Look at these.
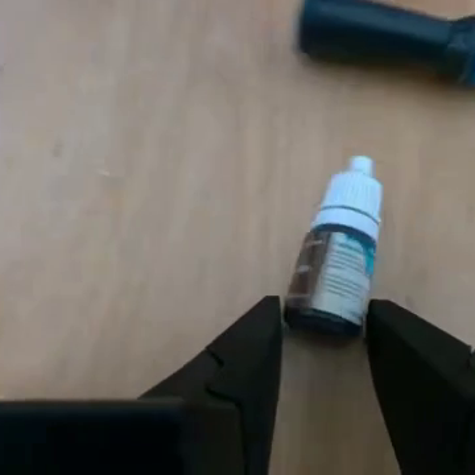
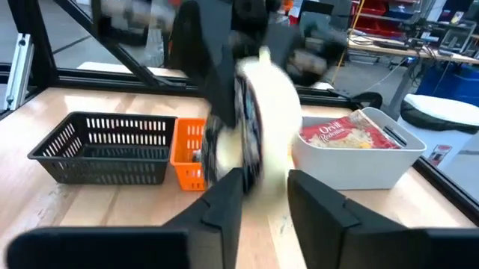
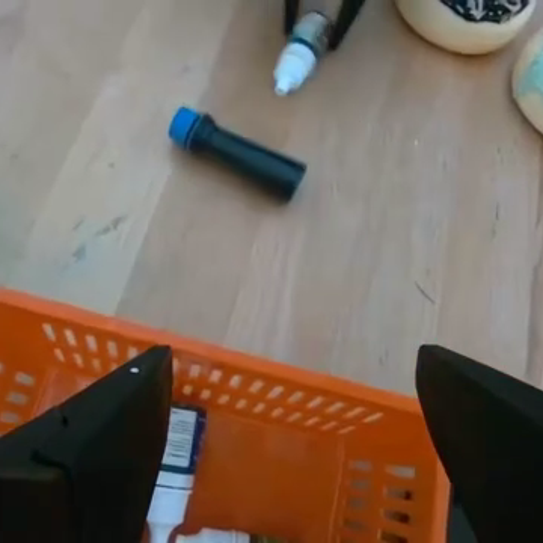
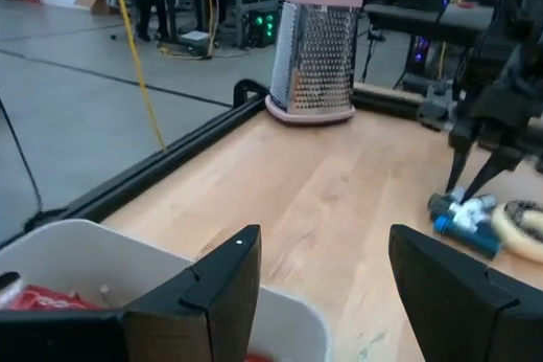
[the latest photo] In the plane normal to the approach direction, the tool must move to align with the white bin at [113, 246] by 12.9 centimeters left and 6.4 centimeters down.
